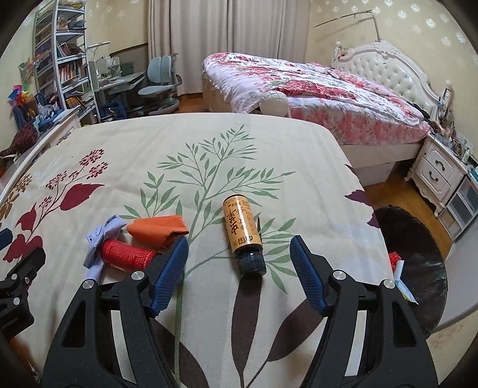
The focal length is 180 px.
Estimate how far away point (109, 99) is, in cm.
157.8
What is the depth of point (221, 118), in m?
0.343
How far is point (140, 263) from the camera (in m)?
0.111
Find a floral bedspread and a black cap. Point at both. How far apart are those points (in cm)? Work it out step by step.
Floral bedspread: at (357, 109), depth ≈ 64.8 cm
Black cap: at (251, 263), depth ≈ 12.3 cm
Gap across the image ≈ 67.7 cm
Depth gap = 64.8 − 12.3 = 52.5 cm
Distance = √(gap across the image² + depth gap²) = √(67.7² + 52.5²) = 85.7 cm
